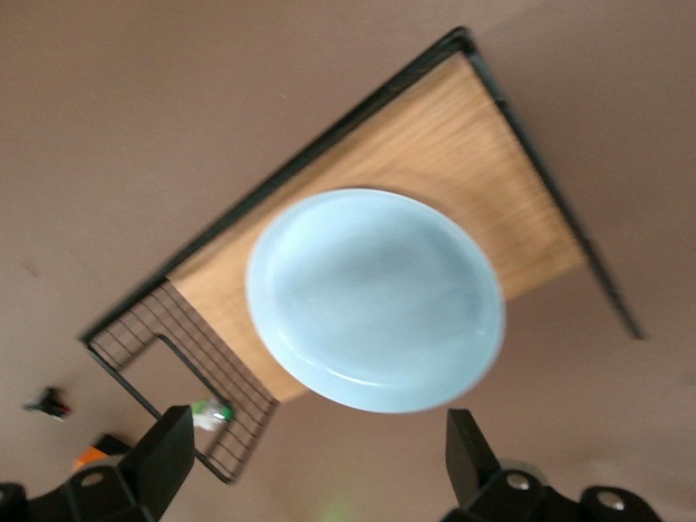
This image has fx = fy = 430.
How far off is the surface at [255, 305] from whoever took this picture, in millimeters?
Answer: 320 mm
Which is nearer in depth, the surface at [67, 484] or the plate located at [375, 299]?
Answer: The surface at [67, 484]
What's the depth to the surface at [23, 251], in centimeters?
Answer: 62.1 cm
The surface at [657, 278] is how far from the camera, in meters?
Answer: 0.422 m
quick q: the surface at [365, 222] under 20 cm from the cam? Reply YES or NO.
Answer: NO
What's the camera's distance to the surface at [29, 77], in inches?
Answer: 19.4 in
